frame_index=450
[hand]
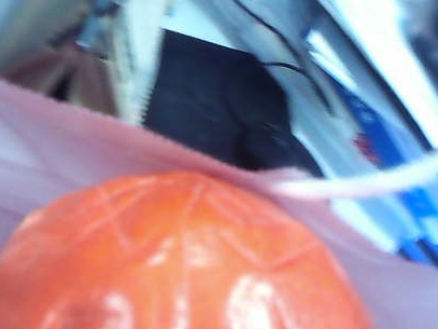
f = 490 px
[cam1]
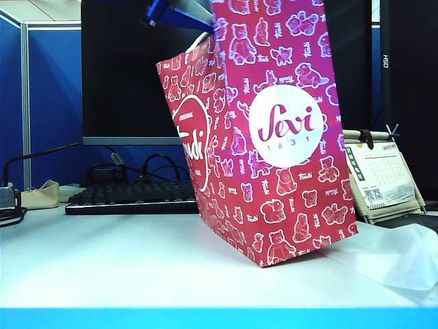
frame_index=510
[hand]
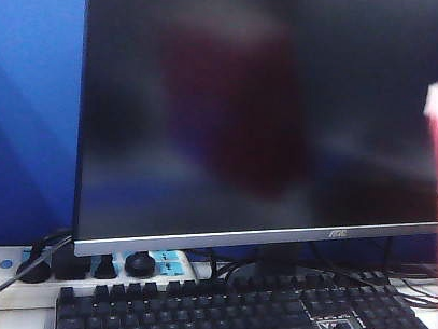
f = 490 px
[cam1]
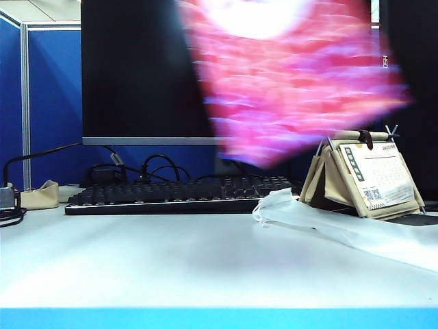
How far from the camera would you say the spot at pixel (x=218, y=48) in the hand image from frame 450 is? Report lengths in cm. 53.2
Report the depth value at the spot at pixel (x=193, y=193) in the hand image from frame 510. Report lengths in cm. 49.9
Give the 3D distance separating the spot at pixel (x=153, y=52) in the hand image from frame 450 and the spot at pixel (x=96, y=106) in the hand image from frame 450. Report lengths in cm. 10.1
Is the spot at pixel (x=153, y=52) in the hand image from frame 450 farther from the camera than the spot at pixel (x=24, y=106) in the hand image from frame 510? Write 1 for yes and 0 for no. 0
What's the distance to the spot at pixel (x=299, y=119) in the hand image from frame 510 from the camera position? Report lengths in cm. 51.5
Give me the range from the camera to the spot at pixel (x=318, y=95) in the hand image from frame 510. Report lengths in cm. 51.4
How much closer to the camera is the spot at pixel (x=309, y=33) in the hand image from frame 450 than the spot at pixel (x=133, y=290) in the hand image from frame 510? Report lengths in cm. 9.0
